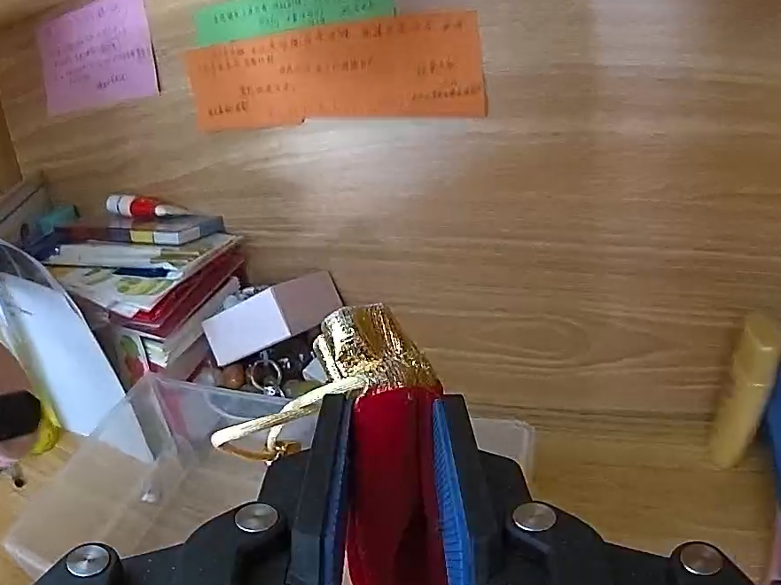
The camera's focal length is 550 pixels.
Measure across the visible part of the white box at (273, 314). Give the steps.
Real size: about 9.7 cm
Edges: (209, 342), (335, 288)
Apparent size = sqrt((335 - 209)^2 + (342 - 288)^2) = 137 px
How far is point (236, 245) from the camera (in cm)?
40.0
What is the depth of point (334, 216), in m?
0.375
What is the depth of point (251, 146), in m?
0.371
